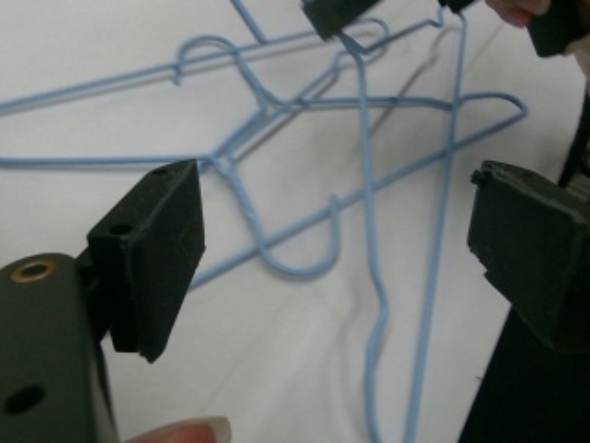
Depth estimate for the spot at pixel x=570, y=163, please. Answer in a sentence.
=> That's 325 mm.
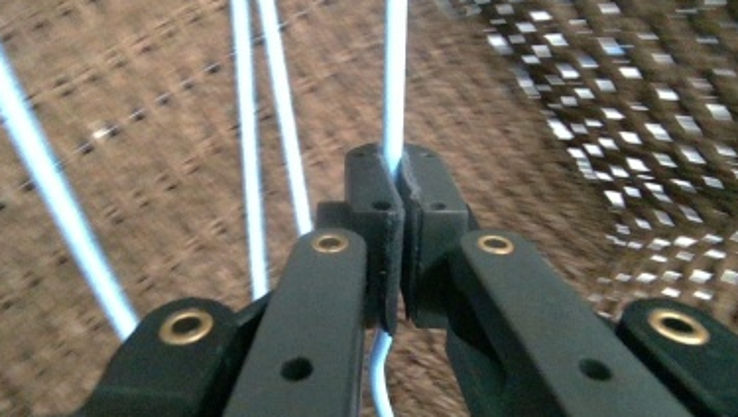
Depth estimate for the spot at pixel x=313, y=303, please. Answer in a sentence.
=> That's 64 mm.
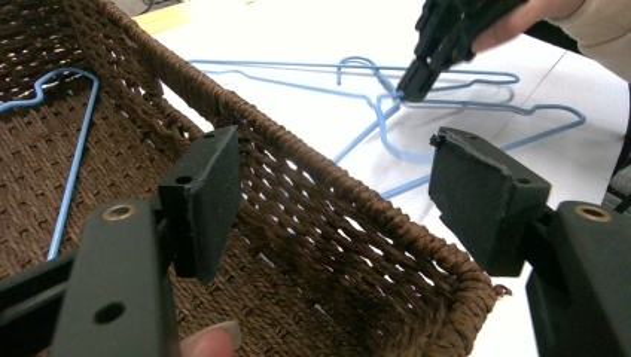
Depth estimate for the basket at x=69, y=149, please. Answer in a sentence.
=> That's 270 mm.
